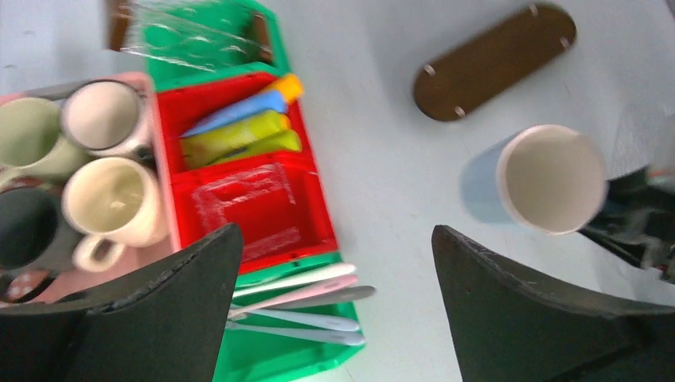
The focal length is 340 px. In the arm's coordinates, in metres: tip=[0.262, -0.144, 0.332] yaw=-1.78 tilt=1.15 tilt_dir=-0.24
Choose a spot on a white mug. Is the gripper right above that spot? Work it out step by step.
White mug: at (113, 210)
Going straight down, the gripper lands at: (323, 269)
Gap right in the picture: about -0.274 m
Gap up in the picture: about 0.077 m
Picture right, in the arm's axes = (cos(yaw), sin(yaw)) = (cos(-1.78), sin(-1.78)) = (-0.208, -0.978)
Picture up, in the arm's axes = (-sin(yaw), cos(yaw)) = (0.978, -0.208)
Move = gap right * picture right + gap up * picture up = -0.274 * (-0.208, -0.978) + 0.077 * (0.978, -0.208) = (0.132, 0.252) m
Goal = tip + move = (0.262, -0.144) + (0.132, 0.252) = (0.394, 0.108) m
Length of the move = sqrt(0.132^2 + 0.252^2) = 0.284 m
Lined up (within 0.02 m)? 0.284 >= 0.02, so no
